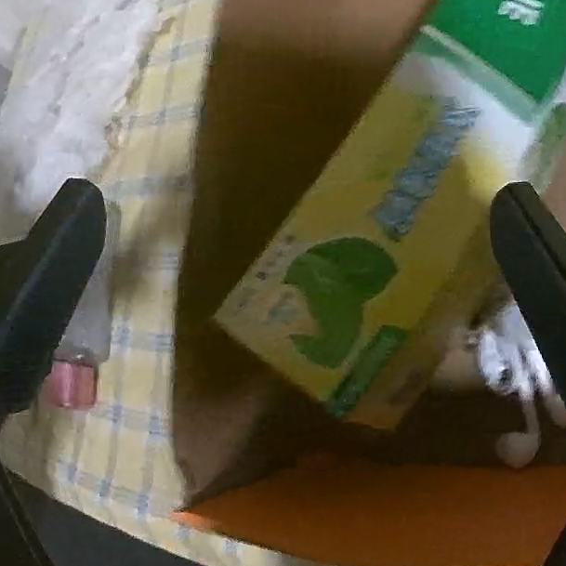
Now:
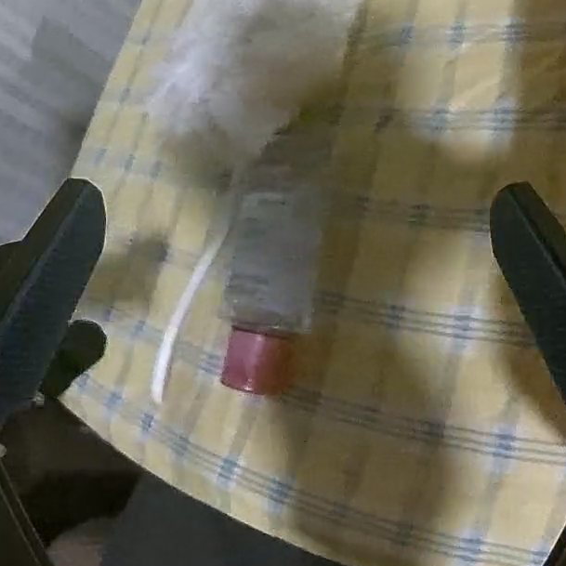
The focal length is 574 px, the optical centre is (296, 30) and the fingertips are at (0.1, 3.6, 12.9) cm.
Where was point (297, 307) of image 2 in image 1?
[97, 340]
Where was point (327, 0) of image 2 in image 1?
[89, 100]
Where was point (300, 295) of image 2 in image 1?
[99, 331]
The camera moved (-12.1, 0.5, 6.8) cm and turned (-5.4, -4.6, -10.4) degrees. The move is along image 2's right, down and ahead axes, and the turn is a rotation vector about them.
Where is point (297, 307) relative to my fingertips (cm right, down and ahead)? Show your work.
In image 1: (97, 340)
Lens distortion: too large to triangulate
Depth ~ 22.5 cm
Right of the camera ~ 0.1 cm
Down from the camera ~ 11.8 cm
Offset = (right, down, depth) - fingertips = (0.1, 11.8, 22.5) - (0.1, 3.6, 12.9) = (0.0, 8.2, 9.6) cm
If I closed now, would that point be between the fingertips? no
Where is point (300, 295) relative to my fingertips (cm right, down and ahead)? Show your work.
In image 1: (99, 331)
Lens distortion: too large to triangulate
Depth ~ 22.8 cm
Right of the camera ~ 0.2 cm
Down from the camera ~ 11.4 cm
Offset = (right, down, depth) - fingertips = (0.2, 11.4, 22.8) - (0.1, 3.6, 12.9) = (0.1, 7.8, 9.9) cm
If I closed now, would that point be between the fingertips? no
